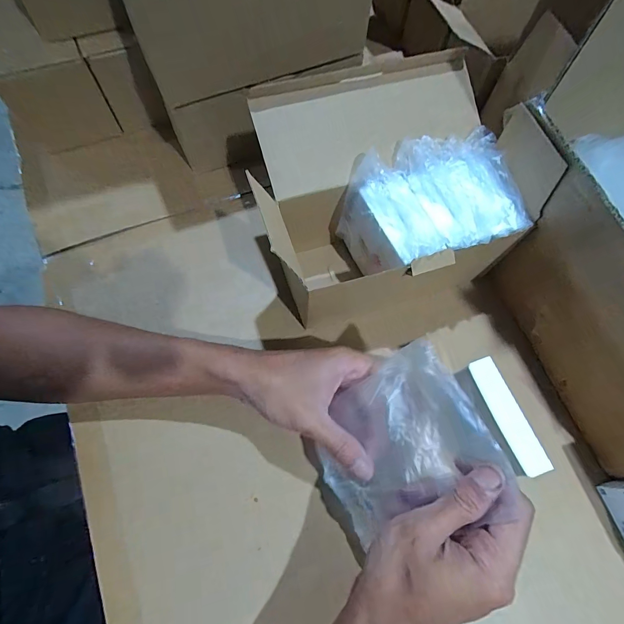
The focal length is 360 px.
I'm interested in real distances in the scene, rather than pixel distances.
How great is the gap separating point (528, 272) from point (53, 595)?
0.518 meters

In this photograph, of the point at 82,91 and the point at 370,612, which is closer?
the point at 370,612

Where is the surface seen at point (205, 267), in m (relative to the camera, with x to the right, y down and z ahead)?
(-0.118, -0.049, 0.403)

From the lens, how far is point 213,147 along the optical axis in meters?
0.413

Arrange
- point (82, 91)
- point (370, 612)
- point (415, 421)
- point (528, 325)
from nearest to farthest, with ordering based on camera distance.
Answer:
point (370, 612)
point (415, 421)
point (528, 325)
point (82, 91)

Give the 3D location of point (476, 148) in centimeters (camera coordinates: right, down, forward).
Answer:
(15.4, -15.3, 33.8)

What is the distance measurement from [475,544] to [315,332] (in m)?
0.217

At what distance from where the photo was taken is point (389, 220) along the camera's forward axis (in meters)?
0.315

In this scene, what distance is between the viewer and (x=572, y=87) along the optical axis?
0.338m

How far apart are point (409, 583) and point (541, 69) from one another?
0.465 m

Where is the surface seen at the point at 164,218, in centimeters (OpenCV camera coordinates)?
(-16.8, -10.7, 41.3)

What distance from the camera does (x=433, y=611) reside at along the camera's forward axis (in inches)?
8.16

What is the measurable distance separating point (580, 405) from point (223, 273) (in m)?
0.372

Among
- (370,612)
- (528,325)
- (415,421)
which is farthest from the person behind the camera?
(528,325)

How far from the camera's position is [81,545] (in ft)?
1.147

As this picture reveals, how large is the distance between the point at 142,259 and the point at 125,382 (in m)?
0.155

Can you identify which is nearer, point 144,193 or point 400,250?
point 400,250

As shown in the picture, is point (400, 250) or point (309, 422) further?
point (400, 250)

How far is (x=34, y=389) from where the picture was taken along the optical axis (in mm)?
305

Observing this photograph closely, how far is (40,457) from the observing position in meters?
0.372

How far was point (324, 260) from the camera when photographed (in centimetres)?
41.7

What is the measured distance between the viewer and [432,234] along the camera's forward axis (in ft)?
0.978

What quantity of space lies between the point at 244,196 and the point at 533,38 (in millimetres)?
337
